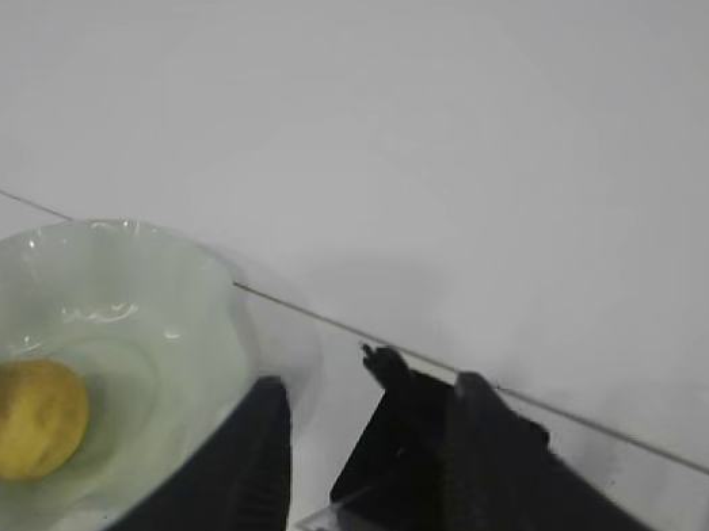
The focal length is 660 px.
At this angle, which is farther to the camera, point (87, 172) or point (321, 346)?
point (87, 172)

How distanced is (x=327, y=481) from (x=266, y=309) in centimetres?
13.1

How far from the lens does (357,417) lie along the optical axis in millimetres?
413

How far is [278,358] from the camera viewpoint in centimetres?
44.4

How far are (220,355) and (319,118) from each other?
26.8cm

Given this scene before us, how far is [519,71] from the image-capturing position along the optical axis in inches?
24.31

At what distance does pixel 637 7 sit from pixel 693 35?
6.6cm

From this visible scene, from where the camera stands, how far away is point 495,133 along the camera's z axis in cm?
56.6

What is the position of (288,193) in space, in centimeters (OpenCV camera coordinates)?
(-5.4, -5.9, 53.8)

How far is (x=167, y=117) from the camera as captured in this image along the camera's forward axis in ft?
1.996

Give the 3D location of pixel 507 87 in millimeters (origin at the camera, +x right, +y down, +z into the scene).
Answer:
(140, -163, 603)

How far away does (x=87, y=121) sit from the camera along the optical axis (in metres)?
0.612

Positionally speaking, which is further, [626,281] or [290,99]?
[290,99]

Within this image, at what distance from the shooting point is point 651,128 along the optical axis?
1.828ft

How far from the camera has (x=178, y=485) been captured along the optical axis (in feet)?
0.269

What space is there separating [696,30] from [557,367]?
0.414m

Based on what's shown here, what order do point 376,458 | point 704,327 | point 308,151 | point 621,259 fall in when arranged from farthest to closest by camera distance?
point 308,151
point 621,259
point 704,327
point 376,458

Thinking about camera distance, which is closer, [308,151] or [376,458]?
[376,458]

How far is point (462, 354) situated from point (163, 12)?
51.4cm

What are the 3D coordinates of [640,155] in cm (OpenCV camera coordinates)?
(23.3, -9.0, 53.7)

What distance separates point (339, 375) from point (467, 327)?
0.302ft

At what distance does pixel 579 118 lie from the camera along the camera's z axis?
1.872 feet

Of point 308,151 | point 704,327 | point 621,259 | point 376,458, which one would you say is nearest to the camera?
point 376,458
